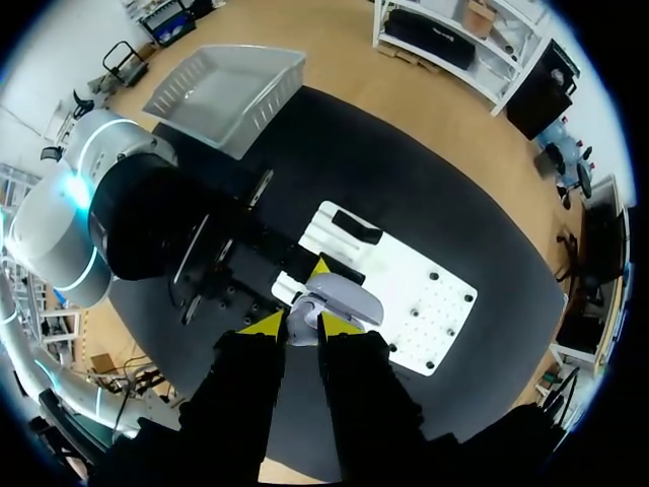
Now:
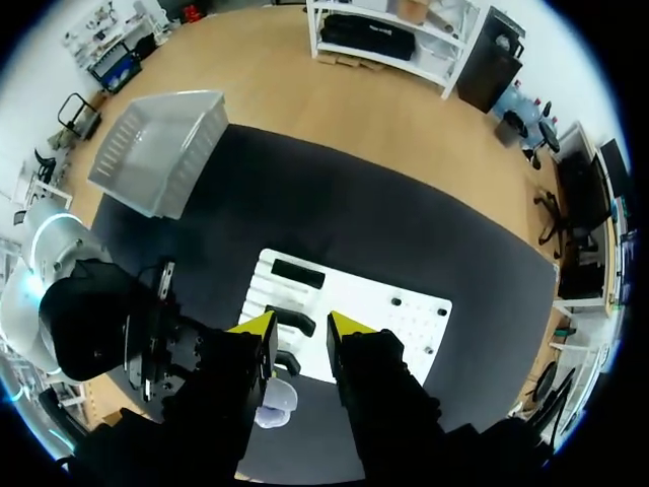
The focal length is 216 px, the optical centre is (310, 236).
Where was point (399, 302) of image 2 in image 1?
[436, 277]
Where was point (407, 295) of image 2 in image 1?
[443, 274]
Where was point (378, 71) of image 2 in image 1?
[435, 73]
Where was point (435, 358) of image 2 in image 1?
[454, 342]
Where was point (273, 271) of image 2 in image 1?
[333, 221]
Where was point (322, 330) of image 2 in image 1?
[364, 288]
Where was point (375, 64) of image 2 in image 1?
[433, 66]
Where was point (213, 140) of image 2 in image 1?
[287, 95]
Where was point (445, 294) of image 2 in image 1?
[473, 283]
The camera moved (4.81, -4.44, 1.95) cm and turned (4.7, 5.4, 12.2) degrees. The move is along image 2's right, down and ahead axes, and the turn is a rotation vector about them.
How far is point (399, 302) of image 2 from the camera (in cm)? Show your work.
Match in image 1: (436, 277)
Lens distortion: too large to triangulate
Depth by eye ~ 26.3 cm
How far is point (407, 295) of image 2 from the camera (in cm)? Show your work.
Match in image 1: (443, 274)
Lens distortion: too large to triangulate
Depth by eye ~ 27.3 cm
